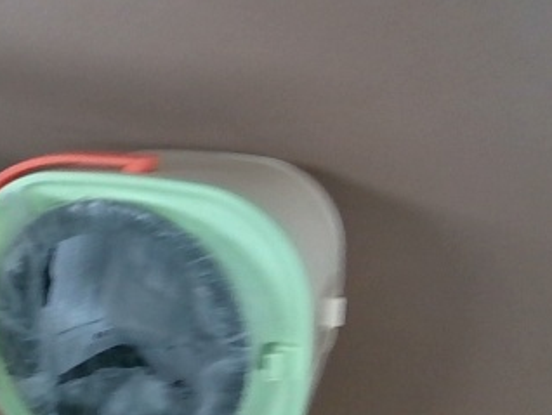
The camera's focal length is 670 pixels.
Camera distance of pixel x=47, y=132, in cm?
50.3 cm
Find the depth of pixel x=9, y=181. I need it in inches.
13.2 in
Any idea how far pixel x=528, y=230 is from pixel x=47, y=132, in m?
0.345 m
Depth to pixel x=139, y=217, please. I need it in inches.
11.8 in
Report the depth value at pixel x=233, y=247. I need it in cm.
29.8 cm
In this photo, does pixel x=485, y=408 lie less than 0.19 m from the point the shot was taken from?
No
